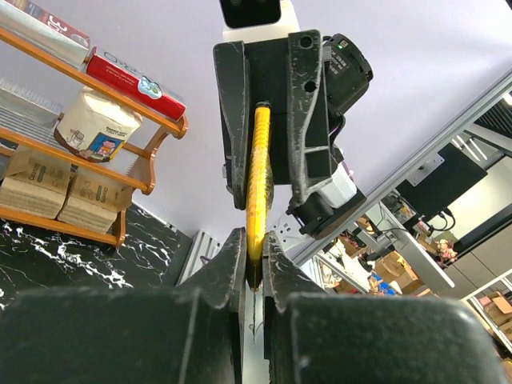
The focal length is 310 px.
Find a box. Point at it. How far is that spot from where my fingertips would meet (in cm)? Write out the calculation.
Where the fingertips would meet: at (253, 235), depth ≈ 14.9 cm
Box: at (106, 67), depth ≈ 54.8 cm
Ahead = object depth − fingertip depth = 54.8 − 14.9 = 39.9 cm
Right of the fingertips ≈ -26.6 cm
Down from the fingertips ≈ -24.5 cm
Straight-line distance = √(ahead² + right² + down²) = √(39.9² + (-26.6)² + (-24.5)²) = 53.8 cm
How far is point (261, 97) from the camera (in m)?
0.221
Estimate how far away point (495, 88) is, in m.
0.802
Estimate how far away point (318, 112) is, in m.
0.210
